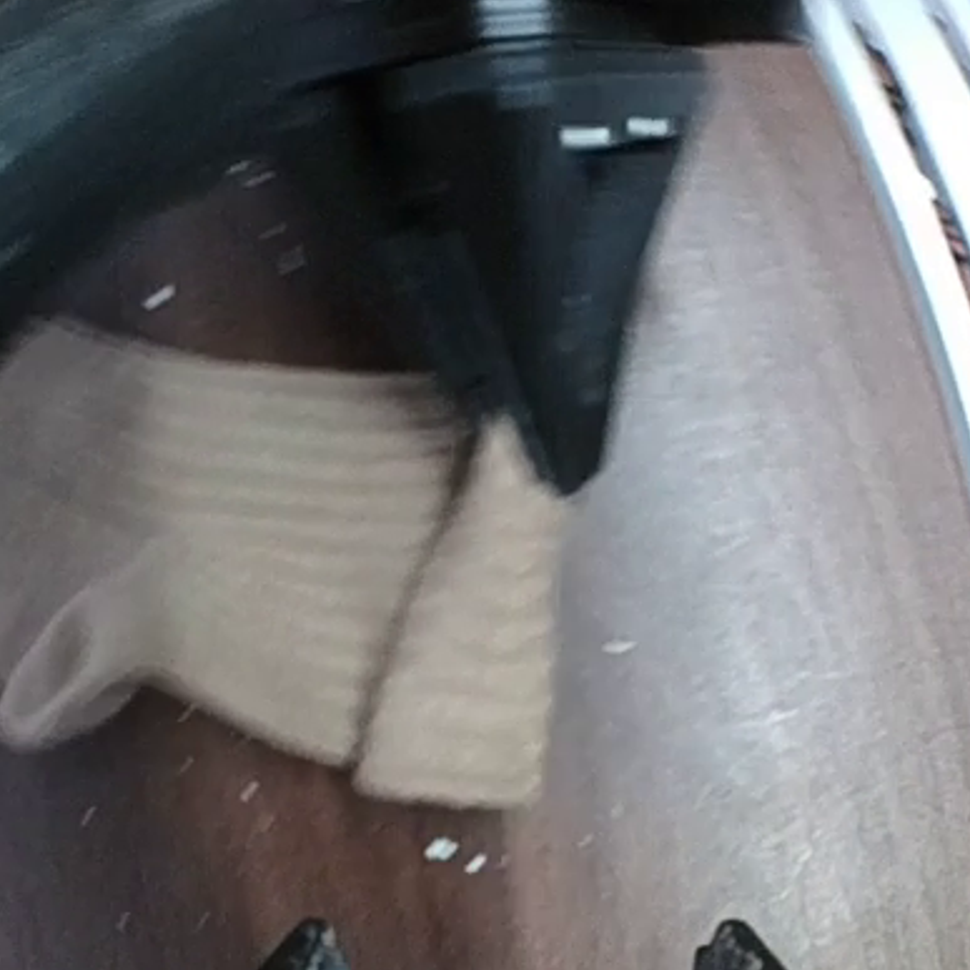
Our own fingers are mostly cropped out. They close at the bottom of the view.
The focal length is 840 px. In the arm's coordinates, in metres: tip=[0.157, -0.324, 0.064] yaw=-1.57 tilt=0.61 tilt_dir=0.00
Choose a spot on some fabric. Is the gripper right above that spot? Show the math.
Fabric: at (294, 550)
Spot straight below the gripper: (523, 864)
Offset right in the picture ≈ -0.043 m
Offset up in the picture ≈ 0.060 m
Picture right, in the arm's axes = (cos(yaw), sin(yaw)) = (cos(-1.57), sin(-1.57)) = (0.001, -1.000)
Picture up, in the arm's axes = (-sin(yaw), cos(yaw)) = (1.000, 0.001)
Move = offset right × picture right + offset up × picture up = -0.043 × (0.001, -1.000) + 0.060 × (1.000, 0.001) = (0.060, 0.043) m
Goal = tip + move = (0.157, -0.324) + (0.060, 0.043) = (0.217, -0.281) m
Distance to move = √(0.060² + 0.043²) = 0.074 m
Lined up (within 0.02 m)? 0.074 ≥ 0.02, so no
